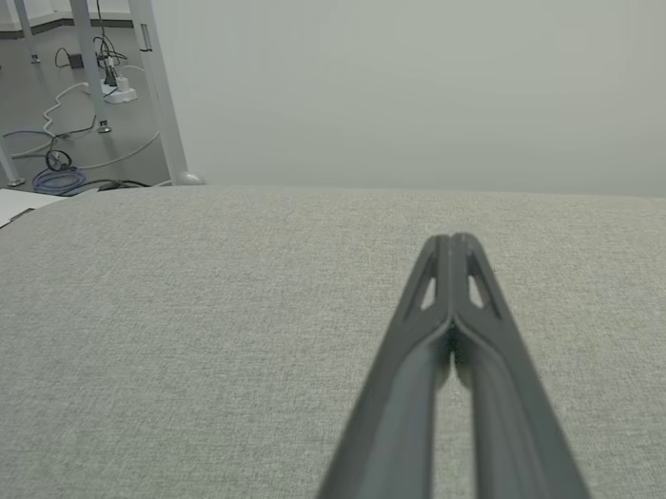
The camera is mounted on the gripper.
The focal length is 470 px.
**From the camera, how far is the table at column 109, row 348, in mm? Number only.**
297

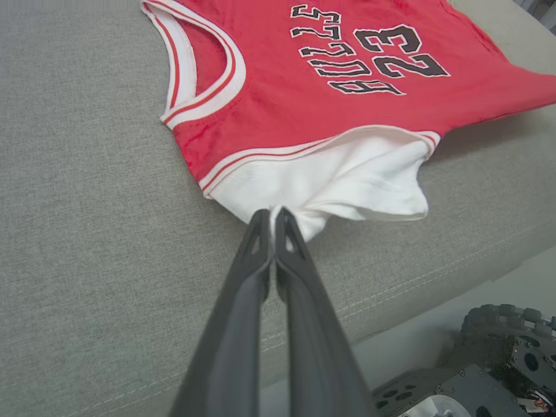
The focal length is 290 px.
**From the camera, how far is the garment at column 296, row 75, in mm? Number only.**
262

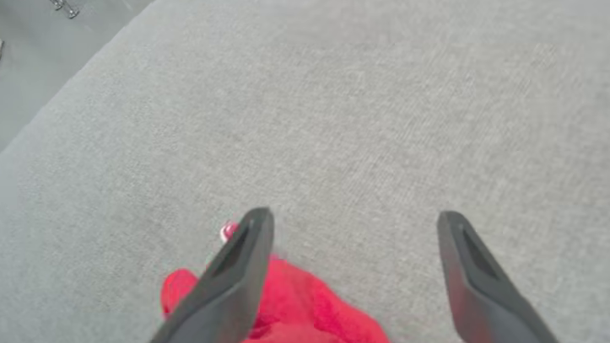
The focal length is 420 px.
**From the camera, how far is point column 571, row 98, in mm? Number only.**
233

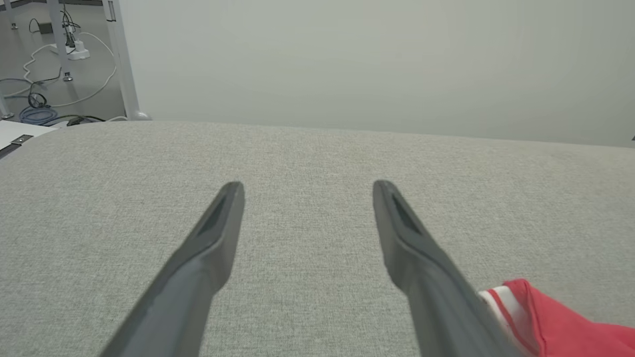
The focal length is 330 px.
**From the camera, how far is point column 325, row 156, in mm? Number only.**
376

